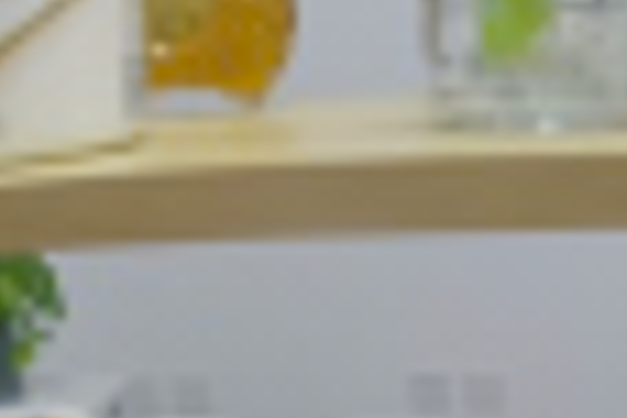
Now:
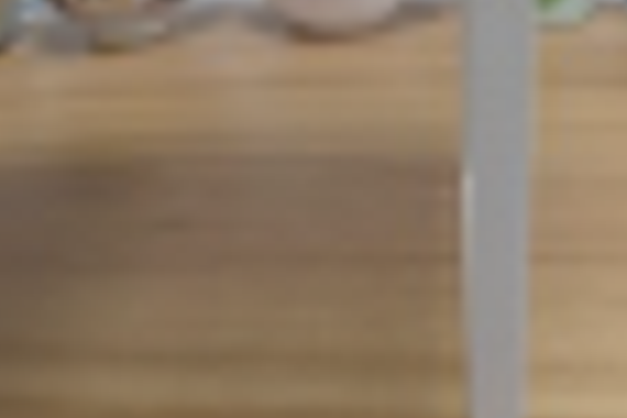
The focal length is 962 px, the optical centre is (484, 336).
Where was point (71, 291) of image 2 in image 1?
out of view
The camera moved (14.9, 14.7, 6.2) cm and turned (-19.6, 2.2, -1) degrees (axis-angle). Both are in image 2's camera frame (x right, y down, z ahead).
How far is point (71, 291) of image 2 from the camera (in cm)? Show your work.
Match in image 1: out of view, so can't triangulate
Estimated depth ≈ 34.3 cm
